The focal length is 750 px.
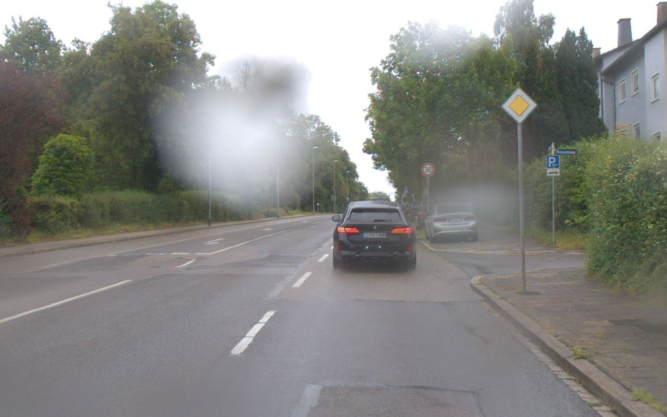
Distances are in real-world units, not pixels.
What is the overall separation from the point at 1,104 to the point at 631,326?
2501cm

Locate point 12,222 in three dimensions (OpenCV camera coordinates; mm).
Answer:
(-12046, 489, 29023)

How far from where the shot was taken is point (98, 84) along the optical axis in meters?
47.7

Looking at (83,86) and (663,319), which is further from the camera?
(83,86)

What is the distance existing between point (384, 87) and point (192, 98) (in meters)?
23.2

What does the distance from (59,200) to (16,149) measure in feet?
14.6

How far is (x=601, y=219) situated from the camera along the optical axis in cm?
1221

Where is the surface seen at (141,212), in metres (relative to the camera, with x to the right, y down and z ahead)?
(-11.16, 0.20, 44.43)

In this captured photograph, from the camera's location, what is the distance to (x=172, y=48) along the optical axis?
5124 centimetres

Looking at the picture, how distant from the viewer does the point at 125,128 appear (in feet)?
154

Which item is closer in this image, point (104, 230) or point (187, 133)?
point (104, 230)

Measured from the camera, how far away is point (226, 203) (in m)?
64.7

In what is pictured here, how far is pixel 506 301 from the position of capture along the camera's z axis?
34.8 ft

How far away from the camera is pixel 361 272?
15.9 meters

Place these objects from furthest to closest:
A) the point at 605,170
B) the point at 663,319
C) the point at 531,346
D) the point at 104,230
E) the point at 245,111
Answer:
1. the point at 245,111
2. the point at 104,230
3. the point at 605,170
4. the point at 663,319
5. the point at 531,346

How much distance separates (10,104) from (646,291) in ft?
79.7

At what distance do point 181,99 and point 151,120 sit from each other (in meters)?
2.40

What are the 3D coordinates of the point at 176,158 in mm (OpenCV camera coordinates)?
(-10663, -3251, 51706)

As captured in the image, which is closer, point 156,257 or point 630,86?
point 156,257

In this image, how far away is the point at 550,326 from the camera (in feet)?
27.8

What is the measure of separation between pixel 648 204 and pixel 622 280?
136cm

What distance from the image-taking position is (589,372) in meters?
6.64

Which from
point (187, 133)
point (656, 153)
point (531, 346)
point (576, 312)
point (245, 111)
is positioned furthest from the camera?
point (245, 111)
